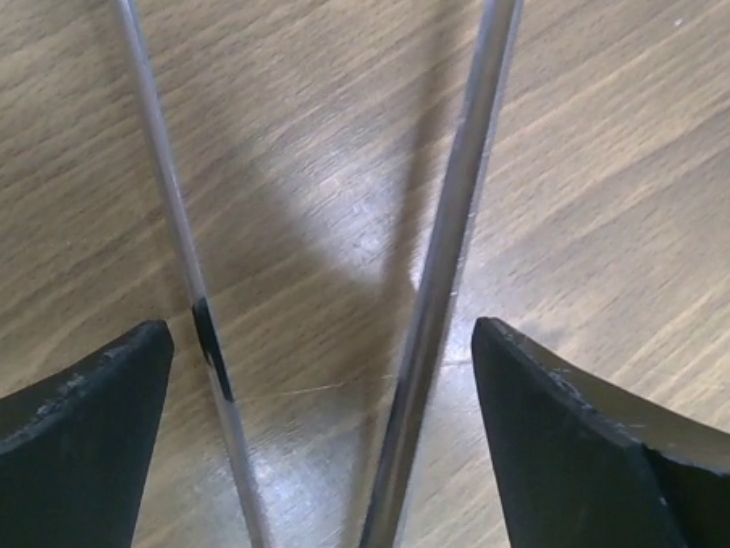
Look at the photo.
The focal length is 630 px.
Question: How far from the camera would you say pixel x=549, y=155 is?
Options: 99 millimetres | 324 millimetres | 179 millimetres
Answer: 179 millimetres

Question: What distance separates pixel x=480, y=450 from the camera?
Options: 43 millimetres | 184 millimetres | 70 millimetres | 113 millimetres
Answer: 184 millimetres

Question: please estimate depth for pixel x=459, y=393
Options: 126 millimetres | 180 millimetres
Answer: 180 millimetres

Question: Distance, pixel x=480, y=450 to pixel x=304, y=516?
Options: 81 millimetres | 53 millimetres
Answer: 53 millimetres

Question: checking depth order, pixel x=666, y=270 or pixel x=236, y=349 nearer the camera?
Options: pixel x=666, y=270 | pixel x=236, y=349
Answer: pixel x=236, y=349

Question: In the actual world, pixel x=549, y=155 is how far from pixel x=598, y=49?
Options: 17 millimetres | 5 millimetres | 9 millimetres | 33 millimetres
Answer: 33 millimetres

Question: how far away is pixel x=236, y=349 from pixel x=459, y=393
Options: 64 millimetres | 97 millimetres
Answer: 64 millimetres

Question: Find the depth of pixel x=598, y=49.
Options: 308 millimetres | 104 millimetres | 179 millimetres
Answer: 179 millimetres

